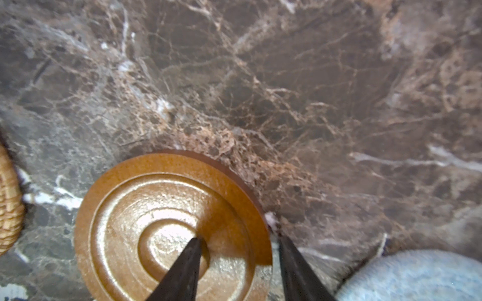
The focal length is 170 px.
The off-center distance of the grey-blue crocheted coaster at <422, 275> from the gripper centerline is 97 mm to the right.
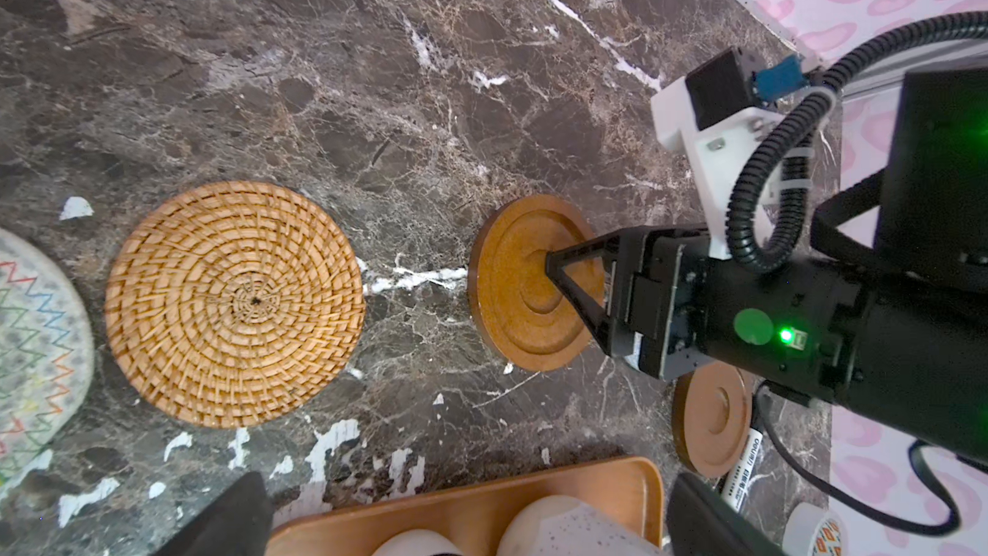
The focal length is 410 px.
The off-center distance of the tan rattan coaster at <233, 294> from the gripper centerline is 106 mm to the left.
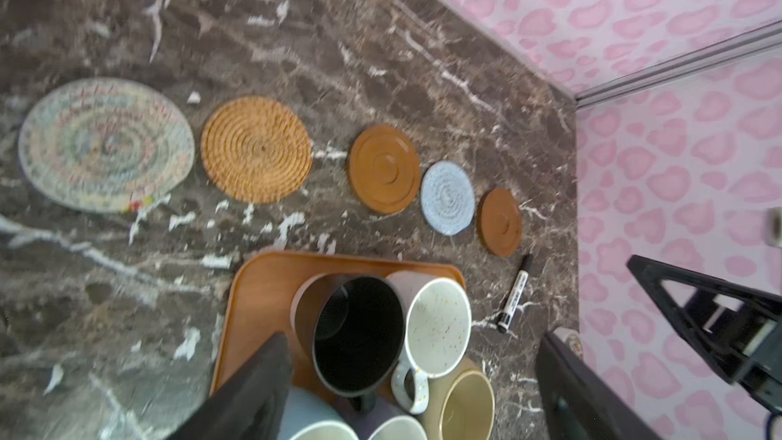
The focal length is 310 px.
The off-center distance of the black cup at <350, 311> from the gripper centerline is 68 mm to the left.
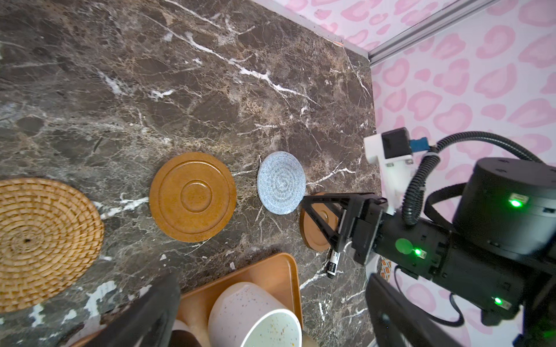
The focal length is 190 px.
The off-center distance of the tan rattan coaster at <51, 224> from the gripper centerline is 206 mm to the left.
